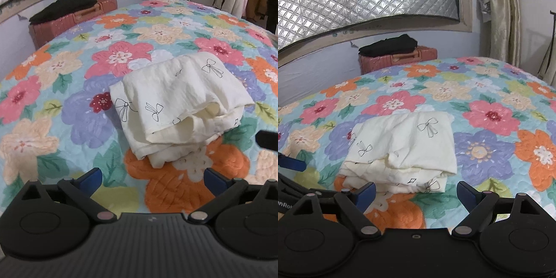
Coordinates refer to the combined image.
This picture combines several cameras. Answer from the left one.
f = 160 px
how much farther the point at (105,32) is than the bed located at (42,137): 0.19 meters.
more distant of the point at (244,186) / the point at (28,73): The point at (28,73).
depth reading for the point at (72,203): 0.07 meters.
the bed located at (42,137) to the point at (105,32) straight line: 0.40 meters.
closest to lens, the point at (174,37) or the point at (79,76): The point at (79,76).
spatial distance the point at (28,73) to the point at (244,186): 0.55 meters.
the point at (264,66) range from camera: 0.32 meters.
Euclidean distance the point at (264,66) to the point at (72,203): 0.53 meters.
